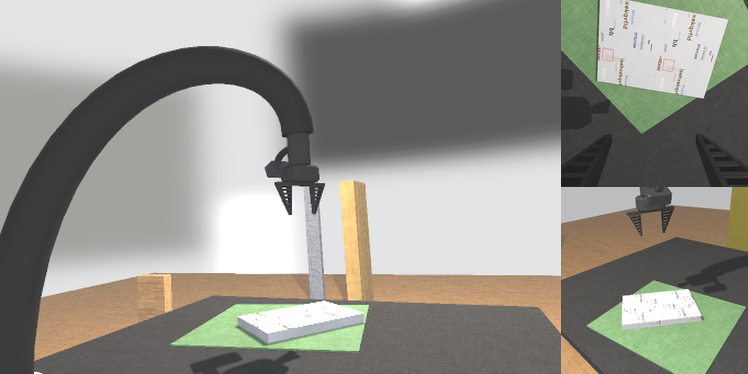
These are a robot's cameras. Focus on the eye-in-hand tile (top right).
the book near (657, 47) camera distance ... 26 cm
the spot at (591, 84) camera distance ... 30 cm
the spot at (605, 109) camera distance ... 32 cm
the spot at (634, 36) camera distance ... 25 cm
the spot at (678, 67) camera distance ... 27 cm
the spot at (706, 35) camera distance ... 25 cm
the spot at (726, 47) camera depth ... 27 cm
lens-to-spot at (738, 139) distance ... 35 cm
